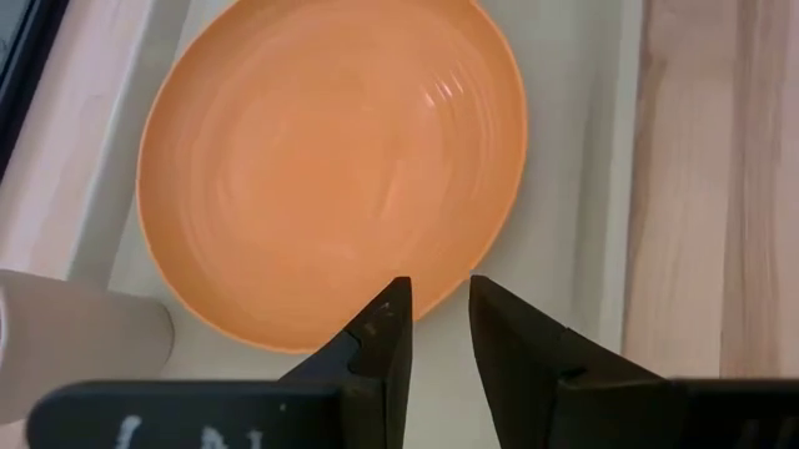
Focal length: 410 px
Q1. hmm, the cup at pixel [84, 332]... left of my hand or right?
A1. left

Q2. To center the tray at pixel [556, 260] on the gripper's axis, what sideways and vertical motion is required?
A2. right 7.5cm / down 3.8cm

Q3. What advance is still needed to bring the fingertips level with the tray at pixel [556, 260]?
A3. 11.0cm

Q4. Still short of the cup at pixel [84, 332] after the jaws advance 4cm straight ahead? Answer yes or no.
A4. yes

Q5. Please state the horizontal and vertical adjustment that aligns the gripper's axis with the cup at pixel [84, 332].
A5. left 18.4cm / down 7.2cm

